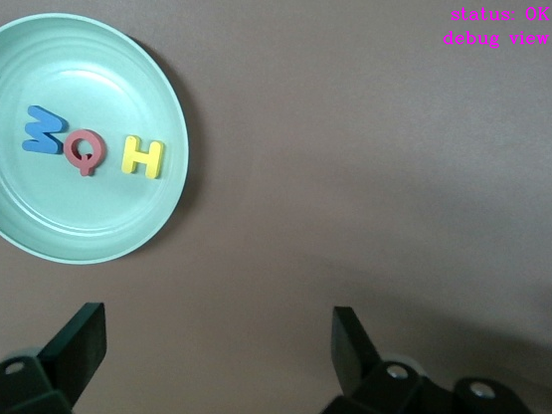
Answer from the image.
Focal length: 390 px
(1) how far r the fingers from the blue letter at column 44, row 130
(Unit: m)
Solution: about 0.243m
